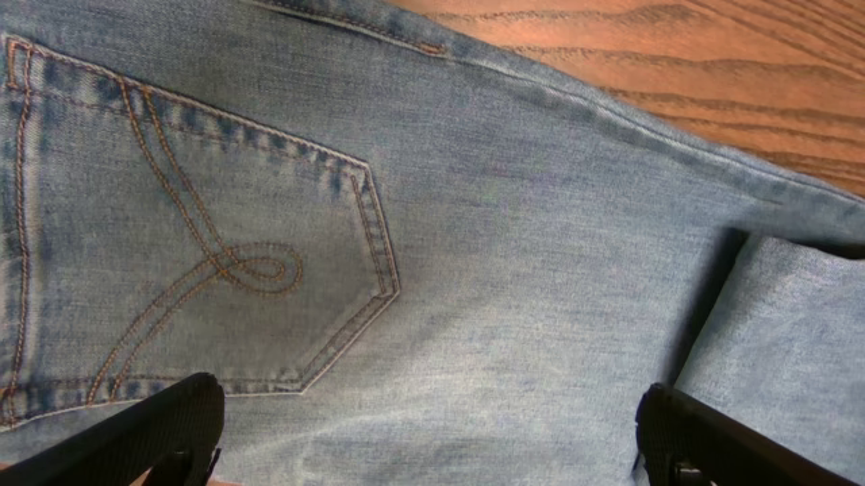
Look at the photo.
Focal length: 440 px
forward distance from fingertips along the gripper's axis to the denim at (341, 213) (centimeters) = 11
required lateral move for the denim at (341, 213) = left
the pocket at (199, 255) L/R of the jaws = left
